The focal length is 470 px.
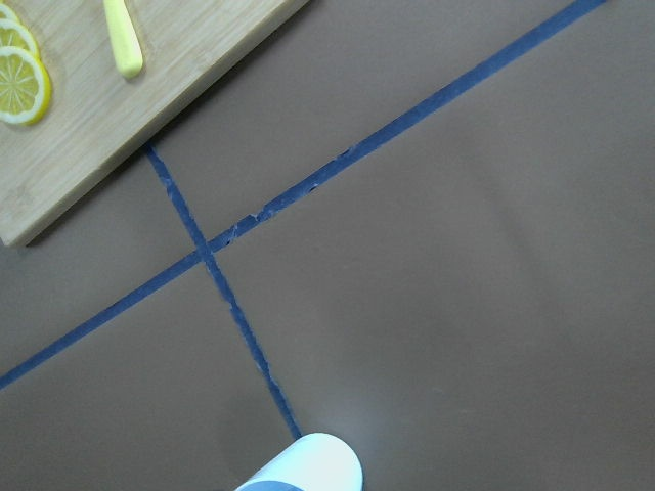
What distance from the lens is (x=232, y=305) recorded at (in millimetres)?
355

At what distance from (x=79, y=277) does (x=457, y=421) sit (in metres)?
0.318

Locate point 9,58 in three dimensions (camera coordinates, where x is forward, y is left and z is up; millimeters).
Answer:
(370, 251, 146)

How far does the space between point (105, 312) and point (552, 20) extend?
0.385m

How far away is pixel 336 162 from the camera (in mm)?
325

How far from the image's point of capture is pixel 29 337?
0.416 m

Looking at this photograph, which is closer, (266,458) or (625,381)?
(625,381)

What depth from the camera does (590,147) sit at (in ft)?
0.916

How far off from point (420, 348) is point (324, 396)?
0.078 metres

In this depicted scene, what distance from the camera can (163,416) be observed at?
37.9 centimetres

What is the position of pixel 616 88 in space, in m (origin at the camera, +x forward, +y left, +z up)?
(0.273, -0.167, 0.090)

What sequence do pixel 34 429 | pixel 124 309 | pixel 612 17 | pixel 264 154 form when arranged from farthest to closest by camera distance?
1. pixel 34 429
2. pixel 124 309
3. pixel 264 154
4. pixel 612 17

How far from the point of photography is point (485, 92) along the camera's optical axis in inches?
11.58

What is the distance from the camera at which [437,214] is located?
30.7 centimetres

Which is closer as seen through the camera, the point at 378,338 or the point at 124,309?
the point at 378,338

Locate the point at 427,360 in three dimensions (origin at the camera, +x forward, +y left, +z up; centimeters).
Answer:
(31.5, -6.5, -7.8)

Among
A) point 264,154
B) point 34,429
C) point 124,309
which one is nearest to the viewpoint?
point 264,154

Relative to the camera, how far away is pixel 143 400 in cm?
38.4

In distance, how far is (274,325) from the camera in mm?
345

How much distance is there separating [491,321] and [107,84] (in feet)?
1.066

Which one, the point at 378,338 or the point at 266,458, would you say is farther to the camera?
the point at 266,458

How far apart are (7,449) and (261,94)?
397 millimetres

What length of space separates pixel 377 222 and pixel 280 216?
7.0 cm
